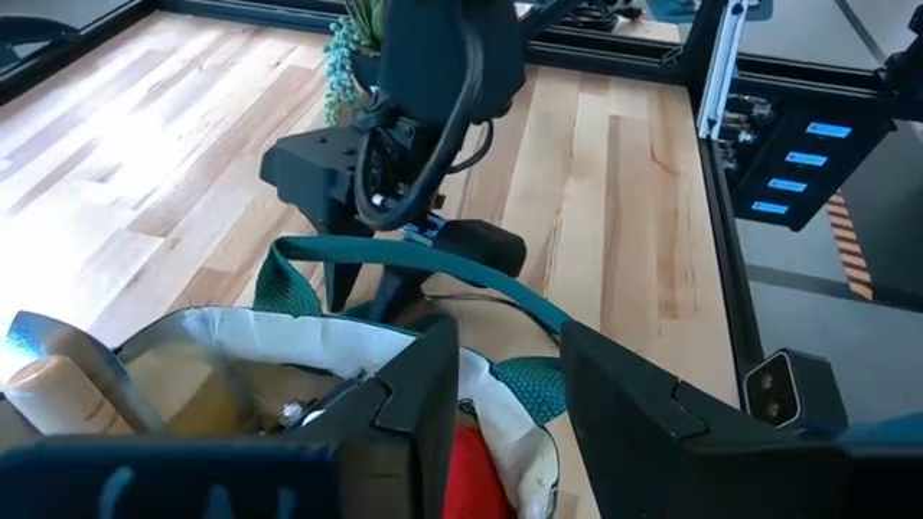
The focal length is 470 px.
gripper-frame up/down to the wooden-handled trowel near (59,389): down: 2.6 centimeters
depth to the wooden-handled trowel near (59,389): 13.5 centimeters
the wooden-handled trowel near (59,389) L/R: left
